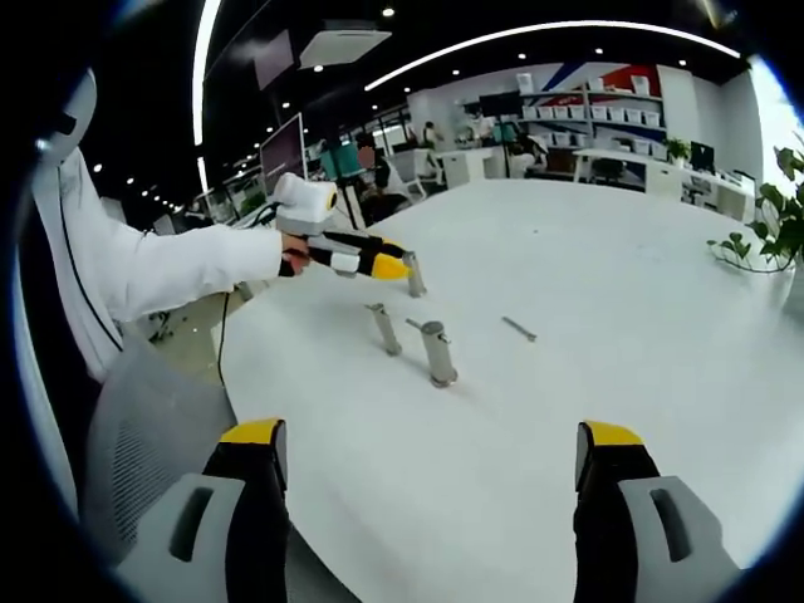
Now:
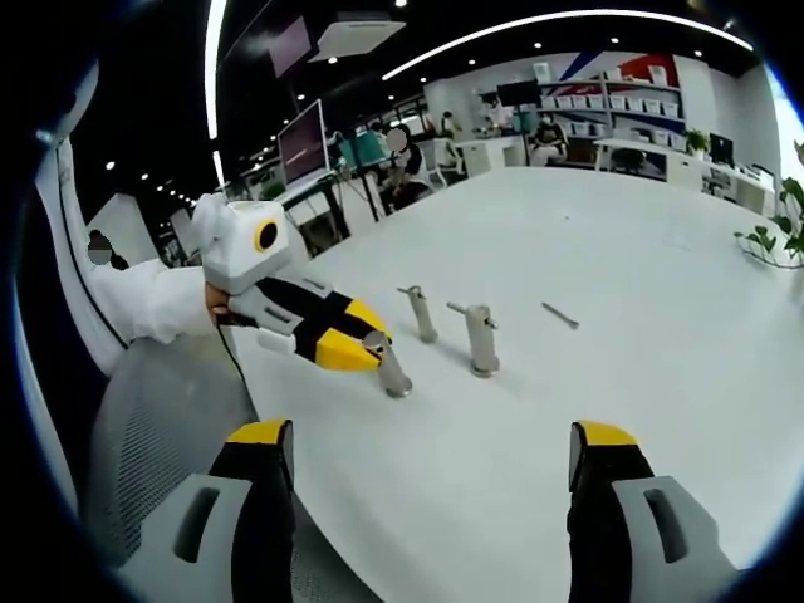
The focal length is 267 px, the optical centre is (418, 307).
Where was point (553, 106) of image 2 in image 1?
[534, 116]
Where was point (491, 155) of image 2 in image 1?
[471, 165]
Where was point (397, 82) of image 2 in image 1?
[380, 92]
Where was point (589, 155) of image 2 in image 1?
[569, 164]
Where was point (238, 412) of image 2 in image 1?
[218, 422]
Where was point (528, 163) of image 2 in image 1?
[507, 174]
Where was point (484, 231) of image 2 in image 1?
[454, 246]
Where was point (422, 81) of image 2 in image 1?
[406, 90]
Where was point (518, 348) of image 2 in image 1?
[477, 361]
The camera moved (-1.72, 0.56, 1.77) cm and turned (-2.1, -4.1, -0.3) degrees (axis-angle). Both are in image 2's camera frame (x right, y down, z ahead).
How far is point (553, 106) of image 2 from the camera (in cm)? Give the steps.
Same point in image 1: (534, 116)
Lens distortion: too large to triangulate
Depth by eye ≈ 362.5 cm
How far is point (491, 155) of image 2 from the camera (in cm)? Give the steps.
Same point in image 1: (471, 165)
Lens distortion: too large to triangulate
Depth by eye ≈ 302.0 cm
